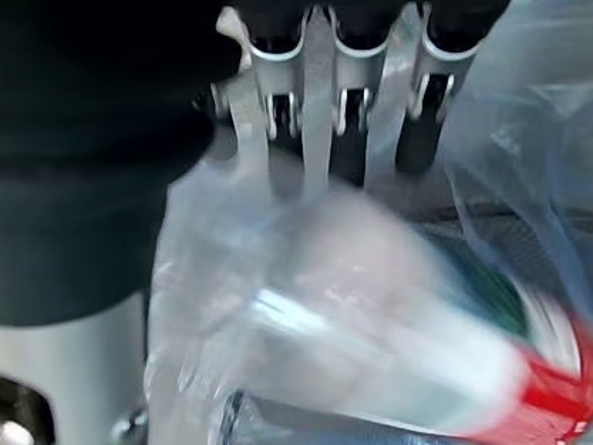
How far is the spot at pixel column 7, row 280 from where the picture was taken, in millimetres? No need to be exact. Tell me briefly.
Looks like 62 mm.
Relative to the camera, is the spot at pixel column 464, row 63 farther off than the spot at pixel column 141, row 364? Return a boolean.
true
Let me know the depth of the spot at pixel column 337, row 68. Measure in millimetres. No need to be exact. Tell me briefly.
Roughly 130 mm from the viewpoint.
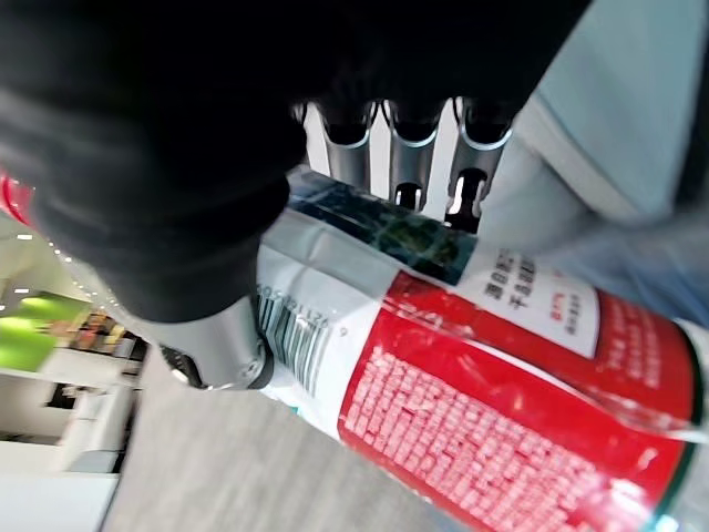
How far is the spot at pixel column 459, row 390 from where the picture was taken, in millimetres? No need to be exact. Tell me briefly.
Looks like 70 mm.
Let me know the depth of the spot at pixel column 315, row 370. Measure in millimetres. No need to be exact. Tell me briefly.
Roughly 82 mm from the viewpoint.
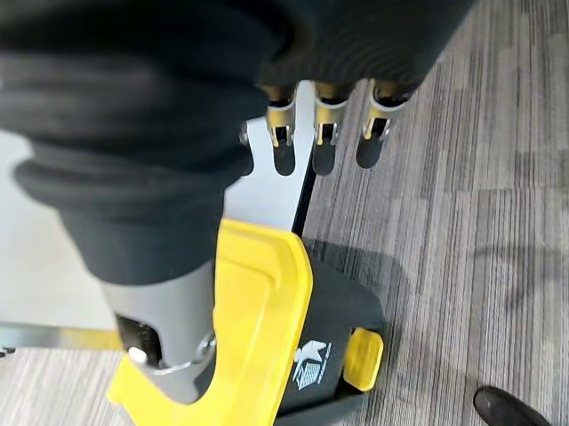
How far is the spot at pixel column 240, row 131 from where the picture was taken, in millimetres? No need to be exact. Tell me briefly.
Looks like 69 mm.
Let me know the depth of the spot at pixel column 492, row 246. Measure in millimetres. No need to be exact. Tell me briefly.
Roughly 559 mm from the viewpoint.
